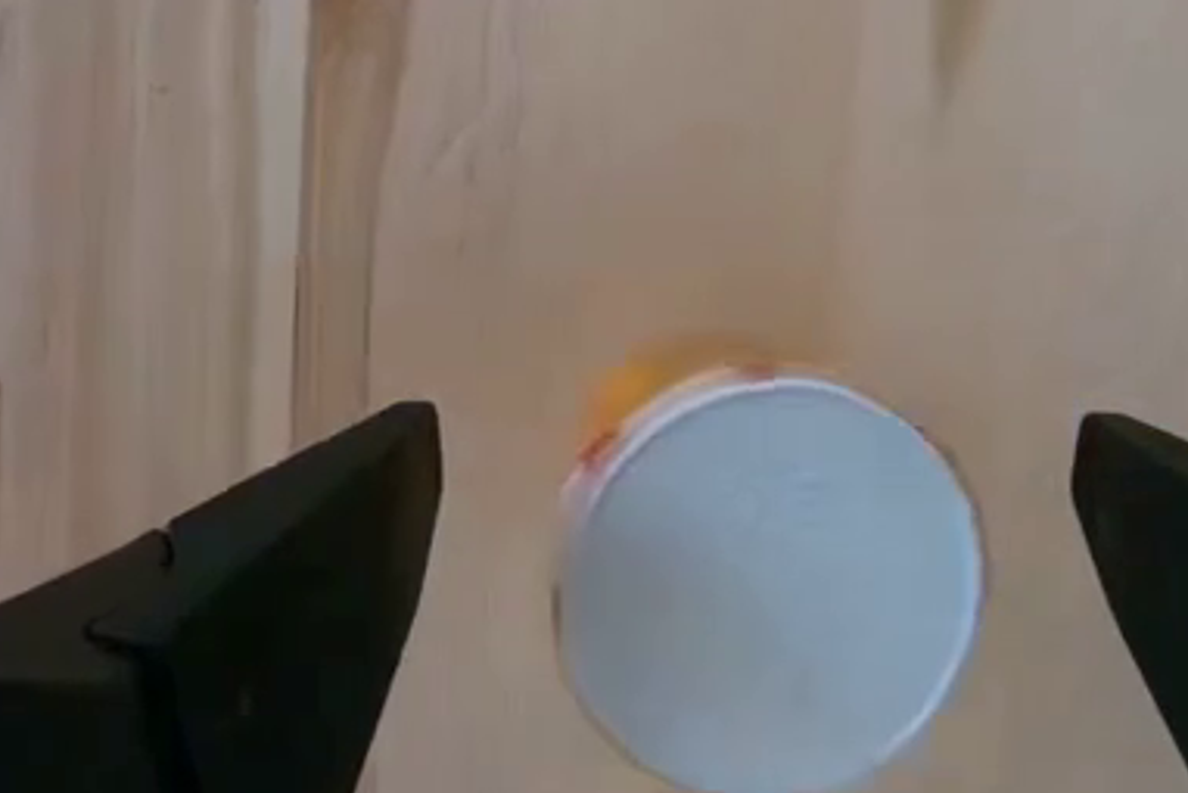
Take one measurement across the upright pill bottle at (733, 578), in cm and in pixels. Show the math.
True span ≈ 4.5 cm
Edge pixels: (559, 563), (977, 600)
Span in the image = √((977 - 559)² + (600 - 563)²) = 420 px
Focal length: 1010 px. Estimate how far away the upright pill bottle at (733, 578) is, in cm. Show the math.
Depth = focal length × true span / span in the image = 1010 × 4.5 / 420 = 10.8 cm
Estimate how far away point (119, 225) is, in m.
0.158
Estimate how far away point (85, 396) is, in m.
0.159
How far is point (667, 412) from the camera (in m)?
0.107
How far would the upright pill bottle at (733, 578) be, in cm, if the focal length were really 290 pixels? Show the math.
Depth = focal length × true span / span in the image = 290 × 4.5 / 420 = 3.1 cm
